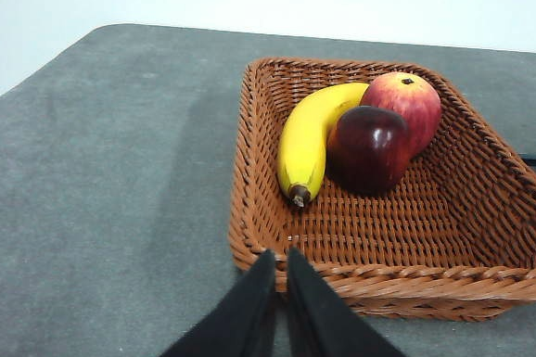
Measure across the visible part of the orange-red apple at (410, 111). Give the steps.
Physical size ≈ 6.8 cm
Opposite edges: (379, 76), (433, 136)
Apparent size = √((433 - 379)² + (136 - 76)²) = 81 px
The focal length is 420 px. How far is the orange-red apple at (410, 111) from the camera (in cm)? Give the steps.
Depth = focal length · physical size / apparent size = 420 · 6.8 / 81 = 35.3 cm
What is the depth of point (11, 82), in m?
0.74
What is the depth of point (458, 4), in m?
0.69
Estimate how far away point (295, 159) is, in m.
0.30
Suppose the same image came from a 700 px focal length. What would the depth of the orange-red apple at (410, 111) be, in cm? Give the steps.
Depth = focal length · physical size / apparent size = 700 · 6.8 / 81 = 58.8 cm
